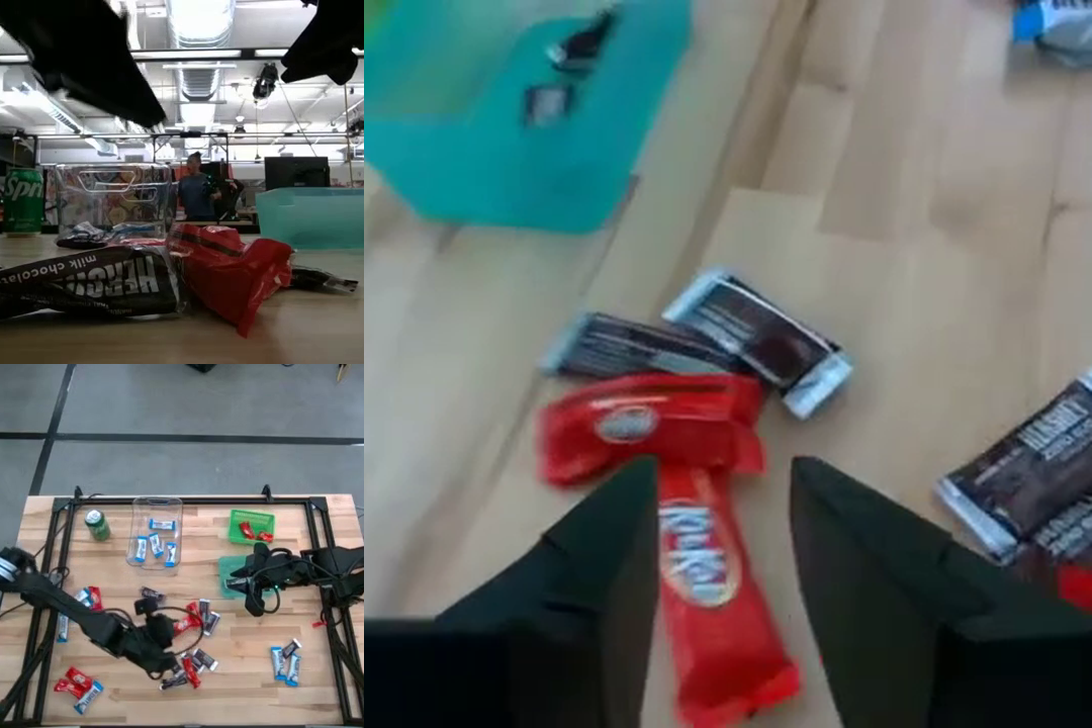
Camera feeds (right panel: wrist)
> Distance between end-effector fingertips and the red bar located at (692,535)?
around 9.9 centimetres
